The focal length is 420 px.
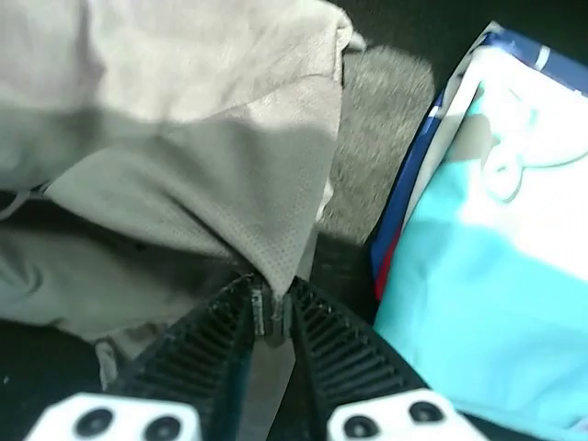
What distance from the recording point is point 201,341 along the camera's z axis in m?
0.099

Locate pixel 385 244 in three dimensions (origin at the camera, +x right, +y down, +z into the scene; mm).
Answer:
(54, 14, 248)

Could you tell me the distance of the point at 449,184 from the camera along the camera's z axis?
0.187 m

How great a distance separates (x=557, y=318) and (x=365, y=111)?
14.9cm

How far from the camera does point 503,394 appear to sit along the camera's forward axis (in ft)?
0.606

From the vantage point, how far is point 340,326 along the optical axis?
106 mm

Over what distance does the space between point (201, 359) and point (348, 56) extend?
21.2 centimetres

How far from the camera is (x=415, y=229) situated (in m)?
0.191

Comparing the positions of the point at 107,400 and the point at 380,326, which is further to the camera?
the point at 380,326

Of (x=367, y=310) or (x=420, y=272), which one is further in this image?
(x=367, y=310)

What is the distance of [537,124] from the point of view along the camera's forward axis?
193mm

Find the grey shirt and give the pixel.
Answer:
[212, 175]

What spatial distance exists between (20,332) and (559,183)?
297 millimetres

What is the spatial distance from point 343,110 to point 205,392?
0.206 m

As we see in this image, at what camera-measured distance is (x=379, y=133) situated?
0.259 meters

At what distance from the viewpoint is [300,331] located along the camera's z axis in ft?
0.352

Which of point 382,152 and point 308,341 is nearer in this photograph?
point 308,341

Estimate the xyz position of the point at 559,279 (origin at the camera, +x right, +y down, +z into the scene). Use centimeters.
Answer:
(11.9, 2.6, 19.0)
